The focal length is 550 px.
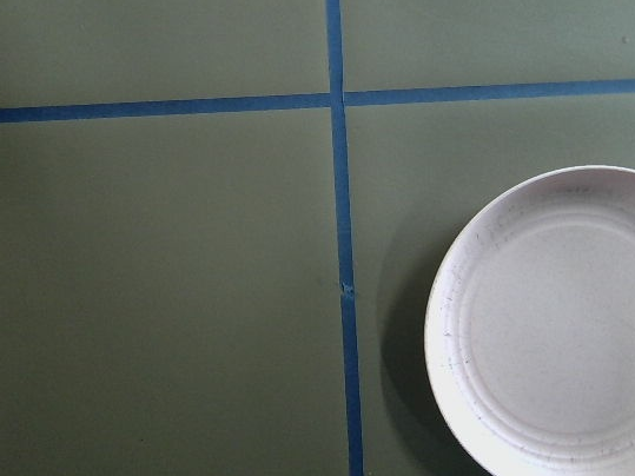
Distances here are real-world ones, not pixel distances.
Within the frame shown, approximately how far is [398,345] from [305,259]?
0.091 m

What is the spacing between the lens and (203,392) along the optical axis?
387 millimetres

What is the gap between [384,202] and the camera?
39.0 centimetres

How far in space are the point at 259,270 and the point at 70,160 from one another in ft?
0.502

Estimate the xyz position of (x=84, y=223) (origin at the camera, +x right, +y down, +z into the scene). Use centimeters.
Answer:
(-16.3, -1.0, 37.9)

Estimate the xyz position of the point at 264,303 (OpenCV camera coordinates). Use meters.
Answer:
(-0.038, 0.046, 0.387)

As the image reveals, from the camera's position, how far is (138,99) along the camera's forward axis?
37.8 cm

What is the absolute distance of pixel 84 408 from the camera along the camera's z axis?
0.384 m

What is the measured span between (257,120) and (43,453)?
27.9cm

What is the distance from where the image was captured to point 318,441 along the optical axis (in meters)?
0.393

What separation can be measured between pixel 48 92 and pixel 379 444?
1.119 feet

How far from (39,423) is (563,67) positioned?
0.448m

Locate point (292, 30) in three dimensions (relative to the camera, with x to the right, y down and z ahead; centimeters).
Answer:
(-1.7, -14.6, 38.1)

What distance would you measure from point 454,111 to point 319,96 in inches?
3.77

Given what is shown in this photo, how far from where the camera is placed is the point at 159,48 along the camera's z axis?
0.378 metres

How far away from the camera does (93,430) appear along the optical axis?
0.385 meters

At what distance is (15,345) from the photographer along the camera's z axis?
1.247 feet

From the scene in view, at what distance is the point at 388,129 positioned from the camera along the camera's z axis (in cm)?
38.8
